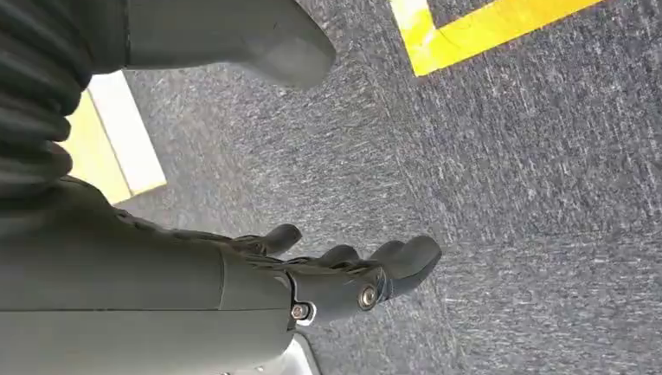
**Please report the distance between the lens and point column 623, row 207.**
~19.6 in

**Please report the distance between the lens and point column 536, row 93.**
~20.6 in

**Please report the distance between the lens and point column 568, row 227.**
~21.7 in

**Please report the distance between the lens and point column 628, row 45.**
~17.4 in

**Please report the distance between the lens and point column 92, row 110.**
~50.2 in

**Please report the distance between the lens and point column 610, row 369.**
~22.7 in

